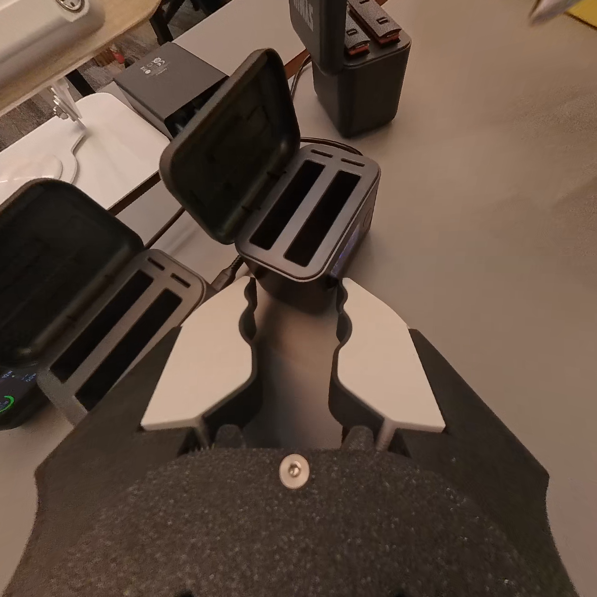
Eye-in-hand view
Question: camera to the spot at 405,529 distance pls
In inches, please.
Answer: Approx. 1.7 inches.

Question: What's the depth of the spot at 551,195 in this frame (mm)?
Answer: Approx. 157 millimeters.

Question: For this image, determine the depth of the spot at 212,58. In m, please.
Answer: Approx. 0.270 meters.

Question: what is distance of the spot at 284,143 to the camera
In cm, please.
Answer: Approx. 13.0 centimeters.

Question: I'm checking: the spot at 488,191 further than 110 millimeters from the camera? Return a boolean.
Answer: True

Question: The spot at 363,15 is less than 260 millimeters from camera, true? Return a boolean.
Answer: True

